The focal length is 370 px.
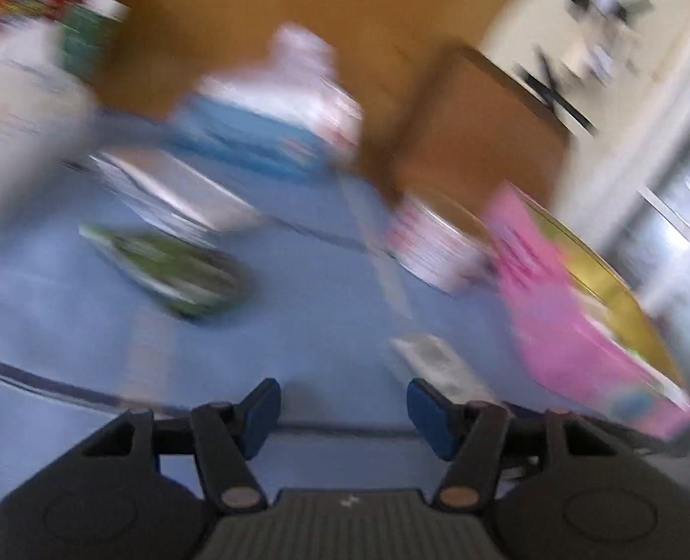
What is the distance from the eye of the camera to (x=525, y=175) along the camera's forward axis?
0.545 m

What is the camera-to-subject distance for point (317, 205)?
1.076 feet

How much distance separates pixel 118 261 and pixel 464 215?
0.285 meters

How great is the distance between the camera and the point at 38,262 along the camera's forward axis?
0.474 feet

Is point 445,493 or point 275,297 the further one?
point 275,297

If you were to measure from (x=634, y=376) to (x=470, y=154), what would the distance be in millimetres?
372

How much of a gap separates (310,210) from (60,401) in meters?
0.245

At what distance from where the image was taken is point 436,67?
0.414m

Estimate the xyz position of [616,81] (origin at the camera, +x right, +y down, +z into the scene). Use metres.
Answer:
(0.520, -0.396, 0.488)

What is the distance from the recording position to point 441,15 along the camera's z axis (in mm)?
382

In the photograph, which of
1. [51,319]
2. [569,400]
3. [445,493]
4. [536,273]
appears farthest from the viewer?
[536,273]

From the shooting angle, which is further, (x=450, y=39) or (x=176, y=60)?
(x=450, y=39)

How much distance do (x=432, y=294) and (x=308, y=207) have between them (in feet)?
0.423

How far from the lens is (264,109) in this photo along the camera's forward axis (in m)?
0.337

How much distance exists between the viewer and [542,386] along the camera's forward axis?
273mm

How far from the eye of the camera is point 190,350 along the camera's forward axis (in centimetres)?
16.0

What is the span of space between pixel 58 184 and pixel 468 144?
491mm

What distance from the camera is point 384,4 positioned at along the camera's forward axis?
363mm

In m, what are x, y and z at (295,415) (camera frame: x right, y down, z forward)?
(-0.023, 0.062, 0.160)

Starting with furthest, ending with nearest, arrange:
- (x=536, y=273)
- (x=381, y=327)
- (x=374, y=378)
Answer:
(x=536, y=273), (x=381, y=327), (x=374, y=378)

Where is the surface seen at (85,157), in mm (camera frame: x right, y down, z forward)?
(-204, -100, 226)

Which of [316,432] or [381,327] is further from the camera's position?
[381,327]

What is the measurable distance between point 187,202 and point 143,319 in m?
0.084
